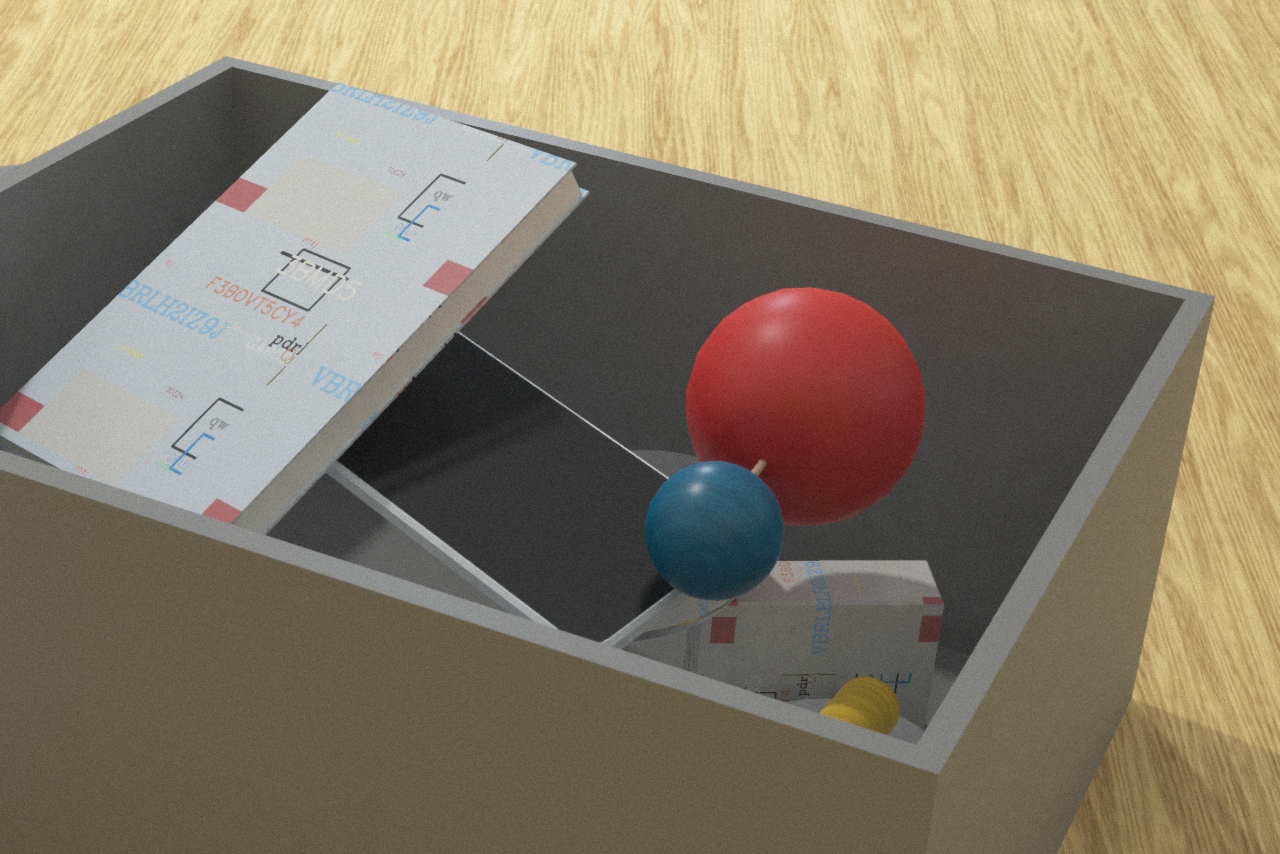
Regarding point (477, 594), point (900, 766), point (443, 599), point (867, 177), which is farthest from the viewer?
point (867, 177)

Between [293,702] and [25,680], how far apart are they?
3.77 inches

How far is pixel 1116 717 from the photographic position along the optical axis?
85.4 centimetres

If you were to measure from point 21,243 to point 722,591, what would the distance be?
296mm

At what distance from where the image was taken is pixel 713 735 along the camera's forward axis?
0.582 m

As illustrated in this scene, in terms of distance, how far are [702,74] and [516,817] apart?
85.9cm

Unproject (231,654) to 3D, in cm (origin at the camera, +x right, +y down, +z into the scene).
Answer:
(-11.3, 6.3, 64.3)

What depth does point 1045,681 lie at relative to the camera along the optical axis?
26.54 inches

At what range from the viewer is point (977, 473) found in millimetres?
859

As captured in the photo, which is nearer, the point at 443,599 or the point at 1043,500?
the point at 443,599

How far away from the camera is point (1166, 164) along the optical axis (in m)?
1.342

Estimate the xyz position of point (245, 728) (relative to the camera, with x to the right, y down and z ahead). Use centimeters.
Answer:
(-11.0, 8.4, 65.3)

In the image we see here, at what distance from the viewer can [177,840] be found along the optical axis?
68.7 cm

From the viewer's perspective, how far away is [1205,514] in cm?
100.4

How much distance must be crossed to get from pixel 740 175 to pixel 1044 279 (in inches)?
19.31

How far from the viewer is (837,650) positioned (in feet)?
2.647

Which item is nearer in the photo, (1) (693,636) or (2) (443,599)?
(2) (443,599)
